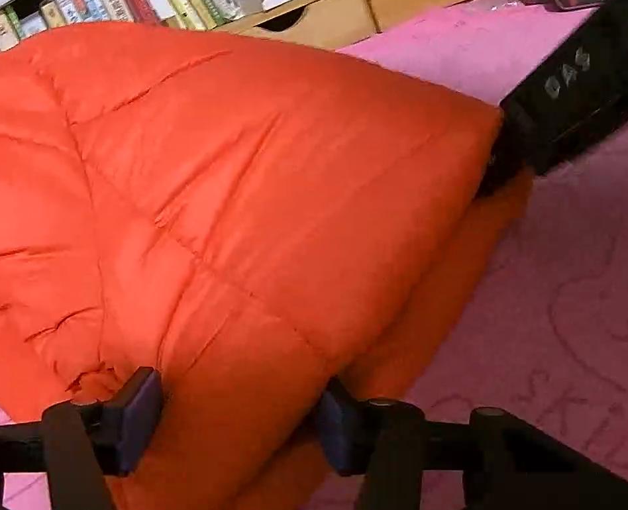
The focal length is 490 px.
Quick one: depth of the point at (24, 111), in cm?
I'd estimate 15.4 cm.
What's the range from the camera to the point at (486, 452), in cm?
It's roughly 8.0 cm from the lens.
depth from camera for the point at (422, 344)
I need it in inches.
The depth is 6.5 in.
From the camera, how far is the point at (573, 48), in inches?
It's roughly 4.7 in from the lens.
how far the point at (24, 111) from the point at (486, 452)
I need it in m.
About 0.179 m apart.
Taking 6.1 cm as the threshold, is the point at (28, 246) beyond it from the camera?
yep
